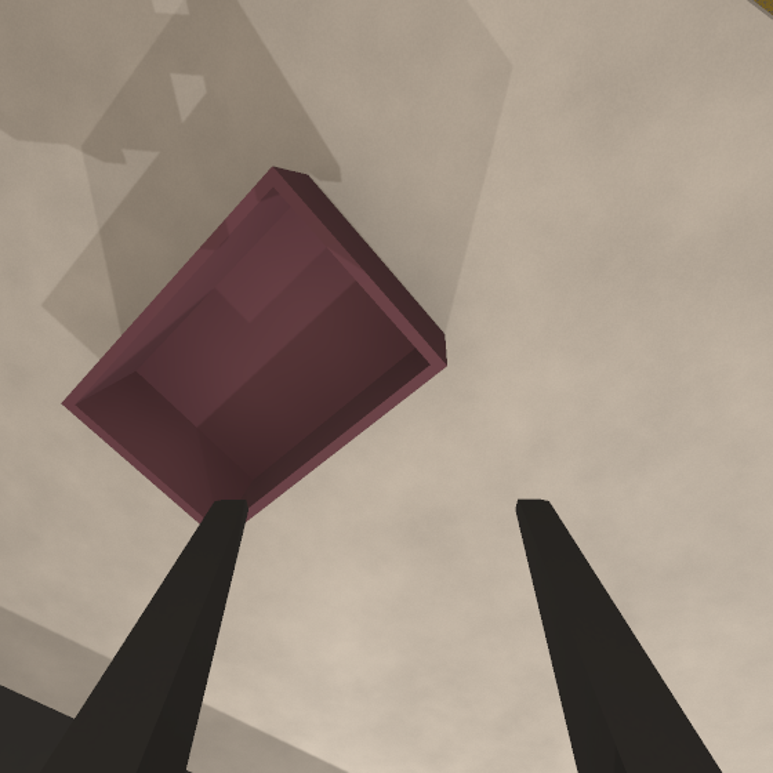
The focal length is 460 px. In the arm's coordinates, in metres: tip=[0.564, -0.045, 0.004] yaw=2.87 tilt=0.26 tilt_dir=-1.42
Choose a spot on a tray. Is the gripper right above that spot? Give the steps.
Tray: at (260, 354)
Going straight down, the gripper lands at: (400, 401)
Offset right in the image: about -0.067 m
Offset up in the image: about 0.003 m
Image right, in the arm's axes = (cos(yaw), sin(yaw)) = (cos(2.87), sin(2.87)) = (-0.963, 0.268)
Image up, in the arm's axes = (-sin(yaw), cos(yaw)) = (-0.268, -0.963)
Move = offset right * image right + offset up * image up = -0.067 * (-0.963, 0.268) + 0.003 * (-0.268, -0.963) = (0.064, -0.021) m
New position = tip + move = (0.564, -0.045) + (0.064, -0.021) = (0.628, -0.066) m
Distance to move = sqrt(0.064^2 + (-0.021)^2) = 0.067 m
Lined up (within 0.02 m)? 0.067 >= 0.02, so no
